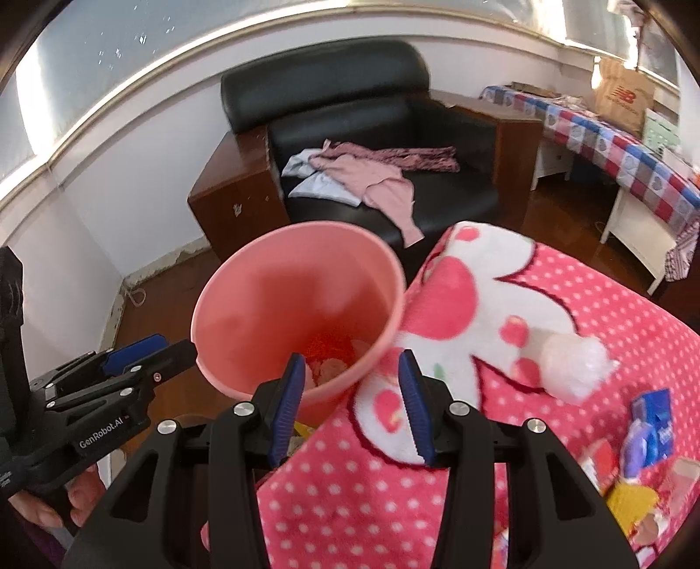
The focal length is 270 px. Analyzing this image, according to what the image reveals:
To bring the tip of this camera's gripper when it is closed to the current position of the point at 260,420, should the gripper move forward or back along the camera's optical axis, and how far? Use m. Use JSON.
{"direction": "back", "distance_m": 0.053}

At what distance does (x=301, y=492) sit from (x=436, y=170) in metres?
0.758

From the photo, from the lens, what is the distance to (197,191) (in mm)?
442

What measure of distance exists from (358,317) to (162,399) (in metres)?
0.850

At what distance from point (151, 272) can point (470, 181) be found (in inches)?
63.74

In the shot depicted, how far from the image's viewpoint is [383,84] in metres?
0.791

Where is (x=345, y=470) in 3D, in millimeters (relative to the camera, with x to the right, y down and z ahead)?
(-4, 130, 162)

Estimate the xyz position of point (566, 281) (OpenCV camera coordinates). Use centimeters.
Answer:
(23.6, -0.8, 22.7)

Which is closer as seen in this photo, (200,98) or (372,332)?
(372,332)

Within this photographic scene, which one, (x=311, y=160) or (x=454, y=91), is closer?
(x=311, y=160)

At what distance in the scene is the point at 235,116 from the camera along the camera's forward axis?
735 millimetres

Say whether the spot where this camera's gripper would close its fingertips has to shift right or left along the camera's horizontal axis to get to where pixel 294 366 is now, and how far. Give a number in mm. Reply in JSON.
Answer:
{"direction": "left", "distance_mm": 25}

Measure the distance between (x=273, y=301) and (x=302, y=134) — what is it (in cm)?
70.4

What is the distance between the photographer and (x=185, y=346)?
146 mm

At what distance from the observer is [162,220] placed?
43.44 inches

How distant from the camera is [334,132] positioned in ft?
2.700

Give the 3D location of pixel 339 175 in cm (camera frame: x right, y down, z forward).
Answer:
(-3.2, -30.4, 67.9)

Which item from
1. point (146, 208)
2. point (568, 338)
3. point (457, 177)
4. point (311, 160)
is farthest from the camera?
point (146, 208)

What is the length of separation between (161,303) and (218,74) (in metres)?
1.083

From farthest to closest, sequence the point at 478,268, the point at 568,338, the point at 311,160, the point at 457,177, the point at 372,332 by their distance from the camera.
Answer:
the point at 311,160 → the point at 457,177 → the point at 372,332 → the point at 478,268 → the point at 568,338

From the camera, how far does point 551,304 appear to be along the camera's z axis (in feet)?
0.724

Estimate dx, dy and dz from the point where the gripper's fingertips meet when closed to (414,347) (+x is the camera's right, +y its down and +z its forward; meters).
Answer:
(0.052, 0.012, 0.089)

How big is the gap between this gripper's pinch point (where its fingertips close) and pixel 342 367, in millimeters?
244

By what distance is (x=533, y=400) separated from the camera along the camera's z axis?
17.2cm

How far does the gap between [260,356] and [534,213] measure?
1324 mm

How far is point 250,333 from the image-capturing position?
1.116 ft
